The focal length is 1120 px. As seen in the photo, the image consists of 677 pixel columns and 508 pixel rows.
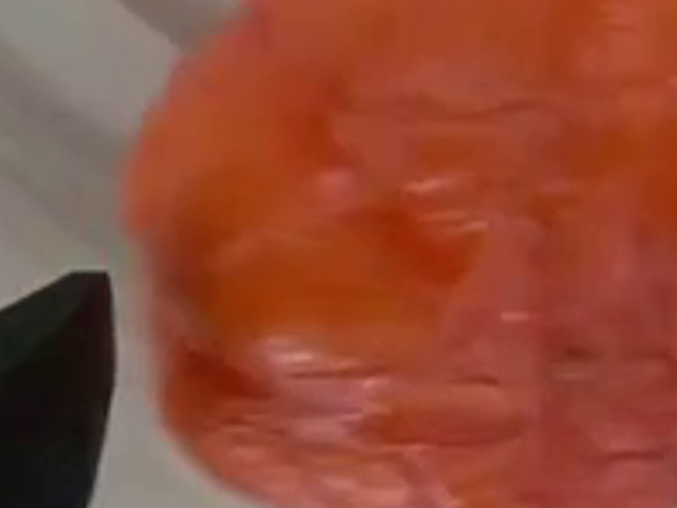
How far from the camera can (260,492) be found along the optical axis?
0.396ft

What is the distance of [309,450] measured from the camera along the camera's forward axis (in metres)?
0.12

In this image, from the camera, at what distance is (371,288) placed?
0.11 m

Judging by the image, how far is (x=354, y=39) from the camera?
10.8 centimetres

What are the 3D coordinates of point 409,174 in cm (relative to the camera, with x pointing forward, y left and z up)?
(10.5, -0.7, 0.8)

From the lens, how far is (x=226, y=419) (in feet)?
0.38

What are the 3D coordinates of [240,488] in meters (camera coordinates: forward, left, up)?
(0.122, 0.010, -0.024)

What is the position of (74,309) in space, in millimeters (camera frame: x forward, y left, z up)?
(96, 22, -4)

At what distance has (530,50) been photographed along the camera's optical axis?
0.10 m

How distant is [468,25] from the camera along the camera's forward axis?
0.10 metres

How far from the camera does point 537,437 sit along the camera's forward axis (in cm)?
11.6

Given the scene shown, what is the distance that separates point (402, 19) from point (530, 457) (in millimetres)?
47

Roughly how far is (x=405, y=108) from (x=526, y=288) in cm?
2.1

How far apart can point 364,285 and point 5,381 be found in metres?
0.04

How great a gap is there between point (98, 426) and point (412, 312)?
0.03 meters

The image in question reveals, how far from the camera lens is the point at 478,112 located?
4.10 inches

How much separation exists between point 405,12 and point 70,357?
44 mm
